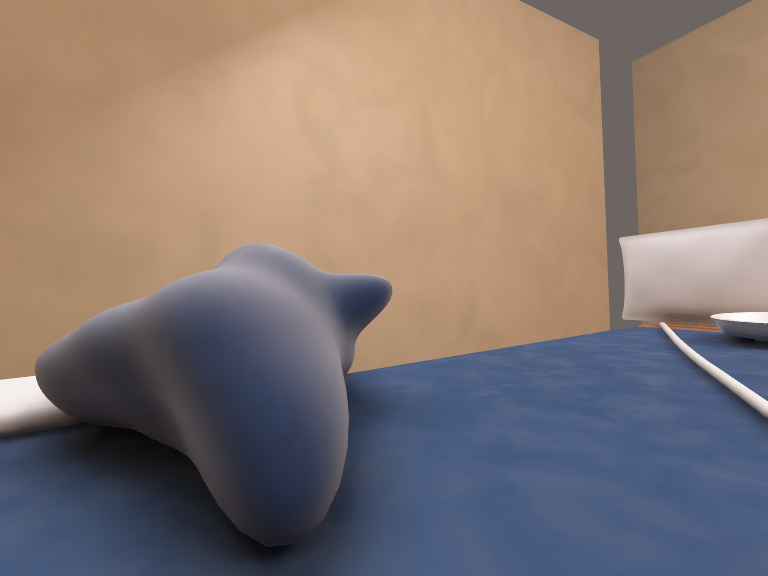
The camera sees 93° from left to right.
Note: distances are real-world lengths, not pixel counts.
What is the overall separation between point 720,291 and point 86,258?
1.834 metres

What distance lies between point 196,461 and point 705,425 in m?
0.318

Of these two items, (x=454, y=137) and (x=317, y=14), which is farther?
(x=454, y=137)

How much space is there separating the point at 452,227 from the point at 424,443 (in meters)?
1.994

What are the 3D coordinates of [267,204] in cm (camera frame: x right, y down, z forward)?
(-51.8, -37.1, 163.5)

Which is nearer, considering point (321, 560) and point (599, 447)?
point (321, 560)

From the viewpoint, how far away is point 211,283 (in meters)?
0.200

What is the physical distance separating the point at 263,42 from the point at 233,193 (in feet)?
2.306

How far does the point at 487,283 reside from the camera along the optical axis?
2.273m

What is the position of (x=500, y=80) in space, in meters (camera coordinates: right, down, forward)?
(0.748, -1.331, 2.359)

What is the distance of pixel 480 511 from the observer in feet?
0.548

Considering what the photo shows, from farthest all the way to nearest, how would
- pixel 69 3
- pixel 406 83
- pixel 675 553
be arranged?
pixel 406 83 > pixel 69 3 > pixel 675 553

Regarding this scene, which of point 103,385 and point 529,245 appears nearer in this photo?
point 103,385

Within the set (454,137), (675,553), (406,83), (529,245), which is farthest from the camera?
(529,245)

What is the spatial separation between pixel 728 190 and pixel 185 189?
3.553 meters

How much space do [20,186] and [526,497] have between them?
5.683 ft

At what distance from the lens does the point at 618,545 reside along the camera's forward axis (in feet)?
0.467

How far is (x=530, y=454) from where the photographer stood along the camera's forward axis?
220mm

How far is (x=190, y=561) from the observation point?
14.3 cm

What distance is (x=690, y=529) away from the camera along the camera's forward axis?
0.490 feet

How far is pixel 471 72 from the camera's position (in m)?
2.239

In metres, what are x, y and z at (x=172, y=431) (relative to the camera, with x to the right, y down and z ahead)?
(-0.122, 0.083, 0.212)

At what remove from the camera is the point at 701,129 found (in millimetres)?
2819
